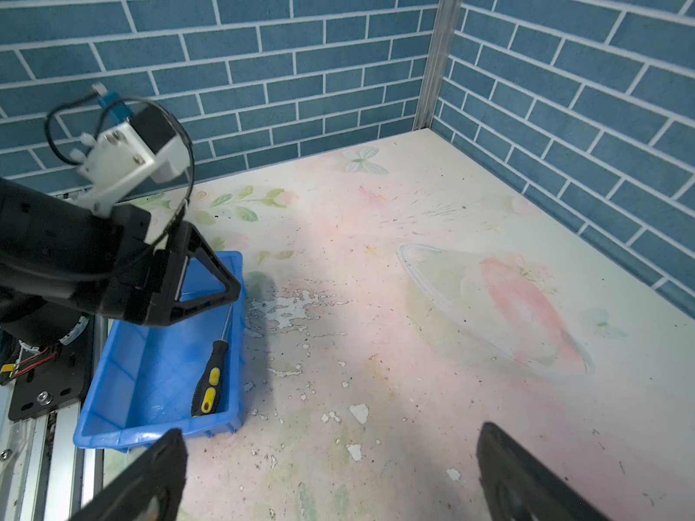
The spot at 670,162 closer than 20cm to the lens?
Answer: Nope.
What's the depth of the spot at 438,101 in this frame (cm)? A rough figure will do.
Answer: Around 74cm.
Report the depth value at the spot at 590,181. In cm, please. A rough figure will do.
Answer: Around 52cm.
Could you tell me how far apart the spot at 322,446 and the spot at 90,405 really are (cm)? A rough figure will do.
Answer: Around 22cm.
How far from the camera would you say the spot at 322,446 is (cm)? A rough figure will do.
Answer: Around 29cm.
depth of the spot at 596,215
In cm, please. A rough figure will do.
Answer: Around 52cm.
